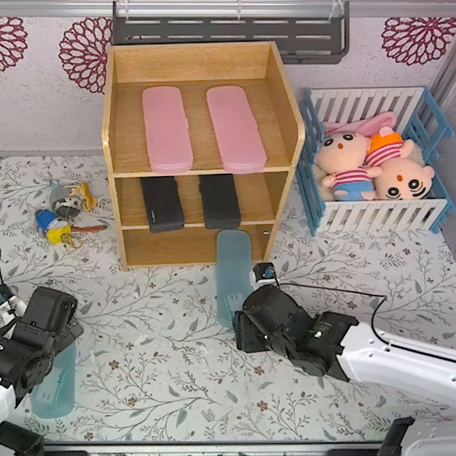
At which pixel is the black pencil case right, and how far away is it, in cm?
(222, 187), 92.5 cm
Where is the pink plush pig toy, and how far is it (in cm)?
(342, 150), 103.5 cm
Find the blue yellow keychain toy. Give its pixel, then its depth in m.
(58, 231), 1.028 m
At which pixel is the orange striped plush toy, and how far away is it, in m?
(398, 173), 1.010 m
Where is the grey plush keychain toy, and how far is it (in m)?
(65, 206), 1.055 m
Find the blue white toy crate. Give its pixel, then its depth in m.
(422, 120), 1.154 m
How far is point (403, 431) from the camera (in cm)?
66.6
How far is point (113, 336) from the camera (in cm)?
91.7
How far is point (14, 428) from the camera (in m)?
0.69
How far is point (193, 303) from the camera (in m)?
0.96
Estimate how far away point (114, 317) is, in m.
0.94
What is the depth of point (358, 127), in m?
1.13
